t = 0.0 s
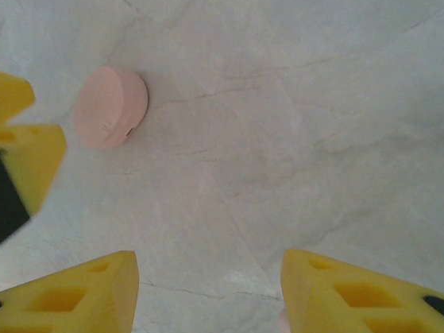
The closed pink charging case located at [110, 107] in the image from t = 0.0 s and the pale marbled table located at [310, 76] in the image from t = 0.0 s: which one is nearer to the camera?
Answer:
The pale marbled table.
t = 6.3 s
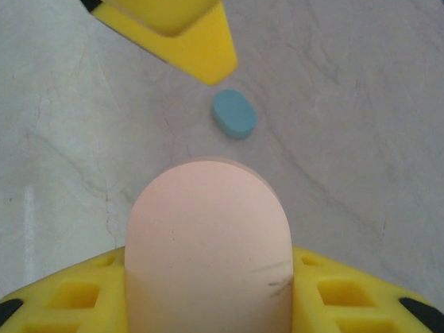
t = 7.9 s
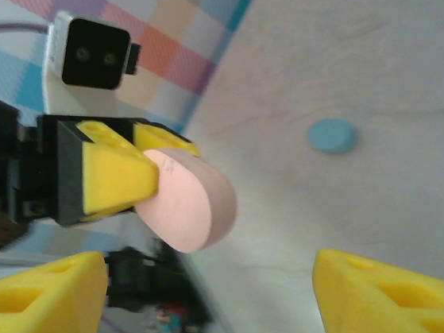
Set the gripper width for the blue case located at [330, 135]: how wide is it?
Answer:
6.1 cm.
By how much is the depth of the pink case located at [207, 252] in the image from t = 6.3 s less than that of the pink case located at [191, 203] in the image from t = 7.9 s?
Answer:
6.3 cm.
